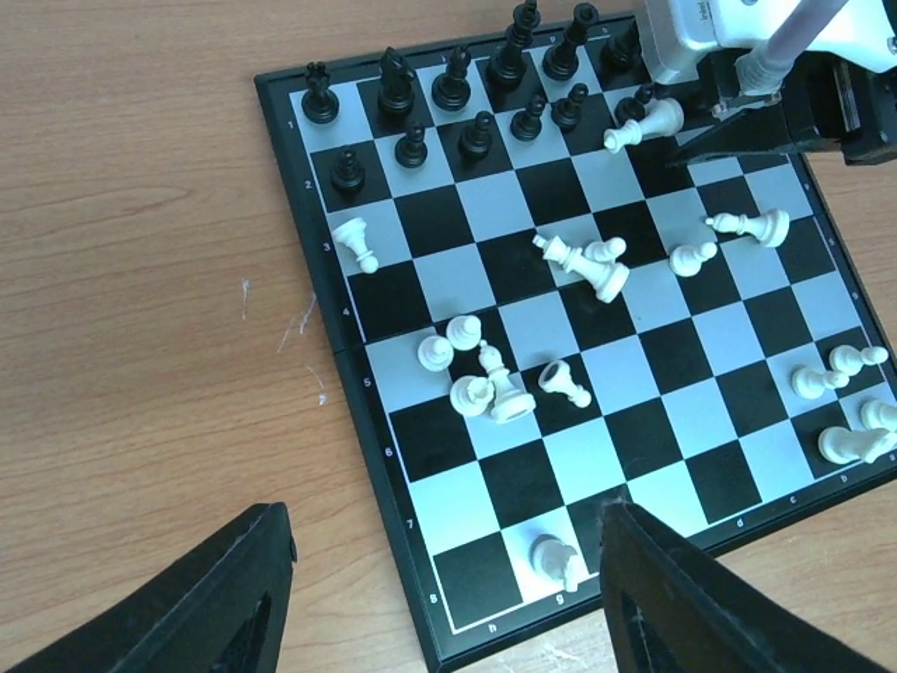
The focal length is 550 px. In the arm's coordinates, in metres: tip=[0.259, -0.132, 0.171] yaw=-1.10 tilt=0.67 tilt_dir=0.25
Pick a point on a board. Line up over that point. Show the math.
Board: pixel (367, 452)
Going straight down, the gripper lands at: (389, 491)
Offset right in the image ~ -0.009 m
Offset up in the image ~ 0.017 m
Image right, in the arm's axes = (cos(yaw), sin(yaw)) = (cos(-1.10), sin(-1.10)) = (0.454, -0.891)
Image up, in the arm's axes = (-sin(yaw), cos(yaw)) = (0.891, 0.454)
Move = offset right * image right + offset up * image up = -0.009 * (0.454, -0.891) + 0.017 * (0.891, 0.454) = (0.011, 0.016) m
Goal = tip + move = (0.259, -0.132) + (0.011, 0.016) = (0.270, -0.116) m
Distance to move = sqrt(0.011**2 + 0.016**2) = 0.019 m
Lined up already (within 0.02 m)? 0.019 < 0.02, so yes
